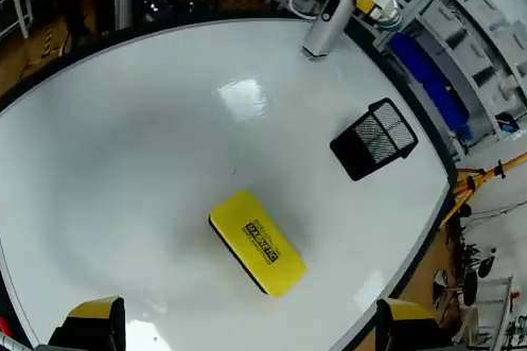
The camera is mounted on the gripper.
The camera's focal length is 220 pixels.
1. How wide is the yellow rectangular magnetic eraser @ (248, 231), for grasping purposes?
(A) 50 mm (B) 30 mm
A
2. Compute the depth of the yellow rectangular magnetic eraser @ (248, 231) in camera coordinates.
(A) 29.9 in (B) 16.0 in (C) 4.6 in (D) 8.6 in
D
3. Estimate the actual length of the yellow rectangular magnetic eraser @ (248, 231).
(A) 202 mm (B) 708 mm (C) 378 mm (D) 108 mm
D
